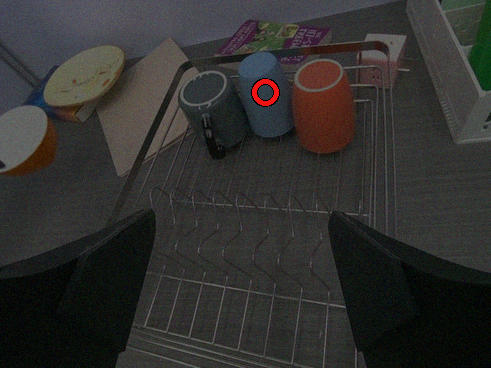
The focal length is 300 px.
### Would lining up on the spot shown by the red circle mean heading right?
Yes

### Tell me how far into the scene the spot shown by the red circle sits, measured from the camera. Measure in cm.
40.0 centimetres

